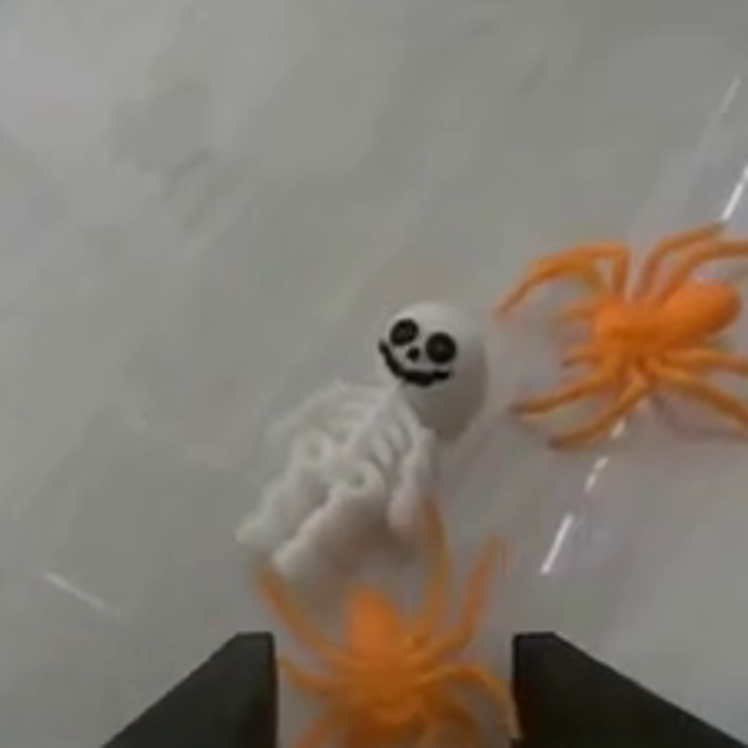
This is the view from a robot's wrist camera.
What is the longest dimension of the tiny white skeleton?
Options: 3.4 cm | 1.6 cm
3.4 cm
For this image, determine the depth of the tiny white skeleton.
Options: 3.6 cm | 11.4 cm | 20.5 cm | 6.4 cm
11.4 cm
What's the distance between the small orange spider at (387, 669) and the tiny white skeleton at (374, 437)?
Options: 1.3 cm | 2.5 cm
2.5 cm
